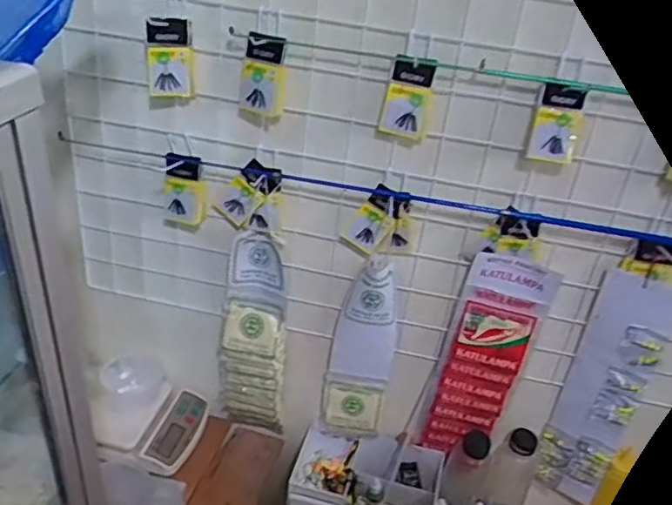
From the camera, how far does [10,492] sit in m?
0.61

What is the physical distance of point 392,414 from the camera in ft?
3.36

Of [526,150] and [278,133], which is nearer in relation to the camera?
[526,150]

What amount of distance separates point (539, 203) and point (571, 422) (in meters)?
0.34

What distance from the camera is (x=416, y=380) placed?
0.99 m

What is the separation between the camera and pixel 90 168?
2.998 feet

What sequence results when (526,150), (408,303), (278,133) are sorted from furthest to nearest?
(408,303), (278,133), (526,150)

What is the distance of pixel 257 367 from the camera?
98.2cm

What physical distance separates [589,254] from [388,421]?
1.342ft

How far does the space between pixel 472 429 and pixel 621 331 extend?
28.3cm

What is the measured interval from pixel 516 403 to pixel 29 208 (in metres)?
0.74

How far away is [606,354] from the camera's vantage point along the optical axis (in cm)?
85.2

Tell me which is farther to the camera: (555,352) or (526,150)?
(555,352)

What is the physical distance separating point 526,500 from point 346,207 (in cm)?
57.8

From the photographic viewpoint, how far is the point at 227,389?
1.04m

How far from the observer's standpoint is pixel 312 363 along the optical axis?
40.11 inches

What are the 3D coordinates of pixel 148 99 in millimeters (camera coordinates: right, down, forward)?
(-243, -198, 847)

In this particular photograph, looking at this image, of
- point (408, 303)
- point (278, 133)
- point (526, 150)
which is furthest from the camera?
point (408, 303)

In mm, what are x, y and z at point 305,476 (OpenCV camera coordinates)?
(-46, 344, 1005)

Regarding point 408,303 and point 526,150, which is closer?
point 526,150

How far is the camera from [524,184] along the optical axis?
79.7 cm

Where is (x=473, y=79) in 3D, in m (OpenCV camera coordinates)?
(0.155, -0.195, 0.740)

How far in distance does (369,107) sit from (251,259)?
27.5cm
